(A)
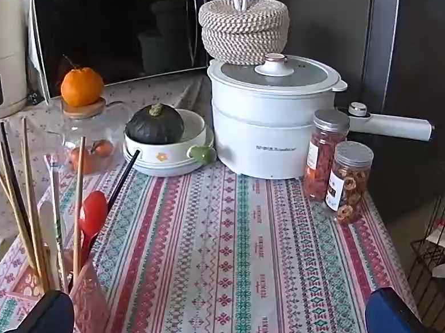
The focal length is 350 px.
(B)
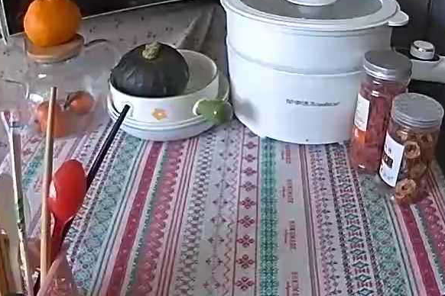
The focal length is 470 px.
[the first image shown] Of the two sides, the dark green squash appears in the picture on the left.
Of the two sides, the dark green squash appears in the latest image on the left.
